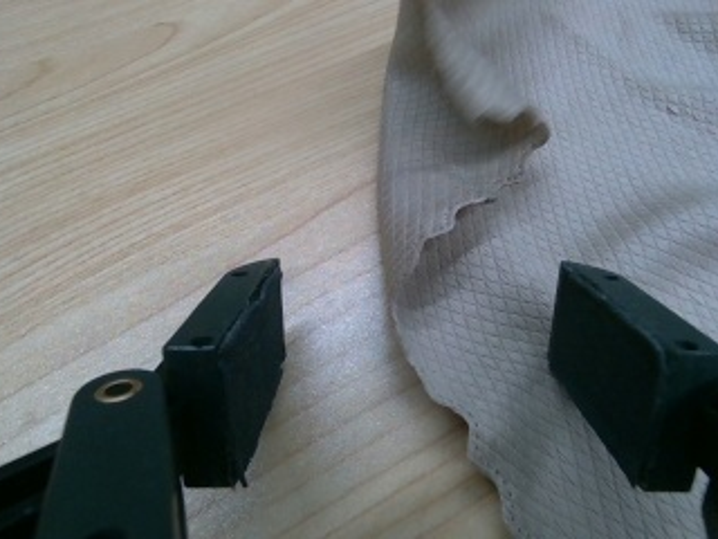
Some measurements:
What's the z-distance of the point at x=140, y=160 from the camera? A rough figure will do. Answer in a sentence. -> Measured from the camera, the point at x=140, y=160 is 14 centimeters away.
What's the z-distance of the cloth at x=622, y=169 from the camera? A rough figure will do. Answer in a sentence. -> Measured from the camera, the cloth at x=622, y=169 is 13 centimeters away.
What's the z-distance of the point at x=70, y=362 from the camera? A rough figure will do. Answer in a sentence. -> Measured from the camera, the point at x=70, y=362 is 11 centimeters away.
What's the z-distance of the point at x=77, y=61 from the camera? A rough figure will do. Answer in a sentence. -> Measured from the camera, the point at x=77, y=61 is 16 centimeters away.
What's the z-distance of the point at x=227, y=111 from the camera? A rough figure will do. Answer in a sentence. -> Measured from the camera, the point at x=227, y=111 is 15 centimeters away.
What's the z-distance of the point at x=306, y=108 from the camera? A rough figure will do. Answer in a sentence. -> Measured from the camera, the point at x=306, y=108 is 15 centimeters away.
